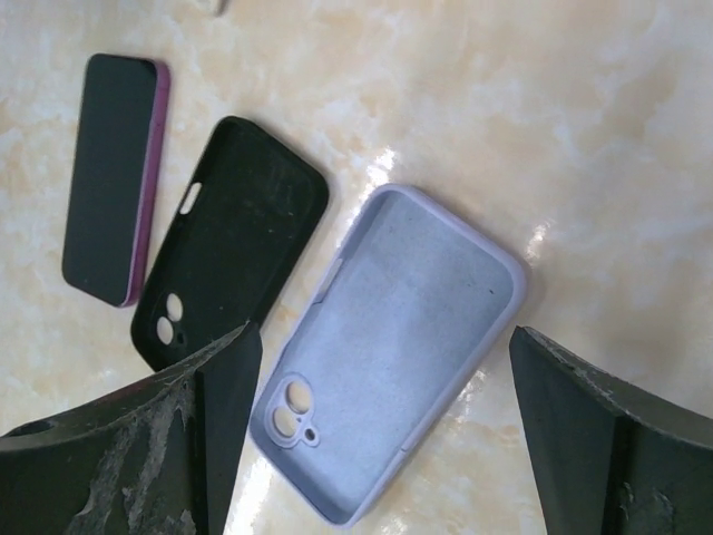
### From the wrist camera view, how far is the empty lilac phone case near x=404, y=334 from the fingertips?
approximately 60 mm

